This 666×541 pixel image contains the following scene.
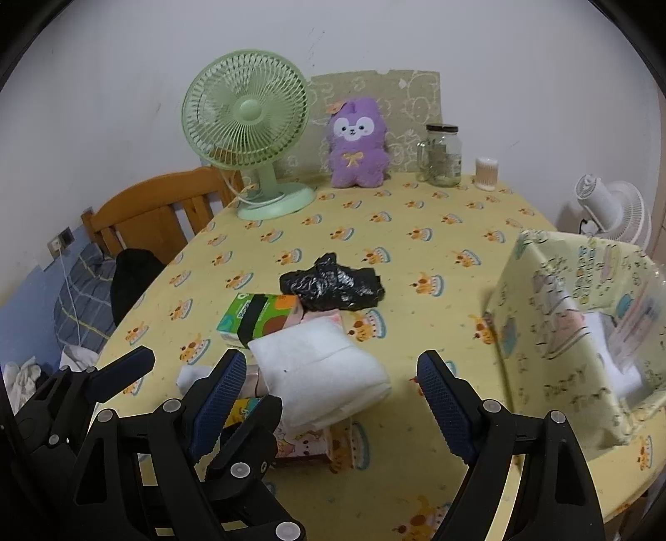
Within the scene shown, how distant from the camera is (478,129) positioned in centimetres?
47.7

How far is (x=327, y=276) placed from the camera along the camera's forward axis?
0.799 feet

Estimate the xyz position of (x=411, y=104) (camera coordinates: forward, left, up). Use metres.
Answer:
(0.481, -0.194, 0.432)

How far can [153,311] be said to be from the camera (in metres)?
0.296

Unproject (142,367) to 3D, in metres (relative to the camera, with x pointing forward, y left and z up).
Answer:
(0.129, 0.123, -0.054)

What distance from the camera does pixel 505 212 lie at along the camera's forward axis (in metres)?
0.380

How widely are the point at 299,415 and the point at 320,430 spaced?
22 mm

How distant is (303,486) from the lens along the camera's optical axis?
129 mm

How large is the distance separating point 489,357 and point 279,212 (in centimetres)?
41.8

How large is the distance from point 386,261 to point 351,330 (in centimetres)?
11.2

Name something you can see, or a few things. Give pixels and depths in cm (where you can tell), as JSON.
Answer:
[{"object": "open yellow printed fabric box", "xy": [554, 316]}, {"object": "crumpled black plastic bag", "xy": [333, 285], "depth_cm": 24.1}, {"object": "yellow cake-print tablecloth", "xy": [416, 233], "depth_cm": 35.2}]

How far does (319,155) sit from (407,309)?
1.703 feet

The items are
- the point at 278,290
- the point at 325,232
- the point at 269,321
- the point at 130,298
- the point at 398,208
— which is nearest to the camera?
the point at 269,321

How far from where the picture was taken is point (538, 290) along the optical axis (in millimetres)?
120

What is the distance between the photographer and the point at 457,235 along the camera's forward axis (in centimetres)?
33.4

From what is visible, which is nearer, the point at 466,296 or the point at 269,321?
the point at 269,321

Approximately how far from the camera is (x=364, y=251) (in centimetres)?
32.9
